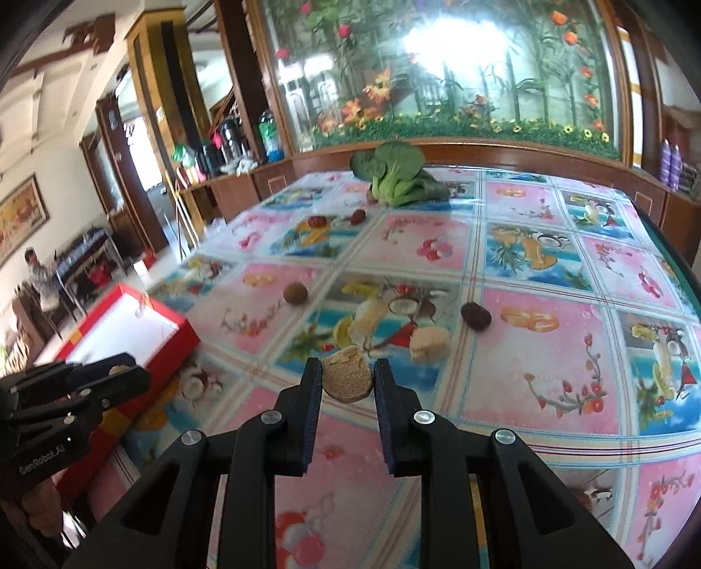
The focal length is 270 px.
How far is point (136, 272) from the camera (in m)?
2.62
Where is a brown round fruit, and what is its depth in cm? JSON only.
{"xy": [295, 293], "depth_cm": 25.0}
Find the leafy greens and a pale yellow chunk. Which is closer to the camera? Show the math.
Leafy greens: pixel (397, 174), depth ~ 36.9 cm
Pale yellow chunk: pixel (430, 344), depth ~ 16.3 cm
Comparison: 16.3 < 36.9
Answer: pale yellow chunk
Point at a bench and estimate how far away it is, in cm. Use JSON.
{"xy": [548, 385], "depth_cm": 13.6}
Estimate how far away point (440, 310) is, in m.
0.21
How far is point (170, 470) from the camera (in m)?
0.05
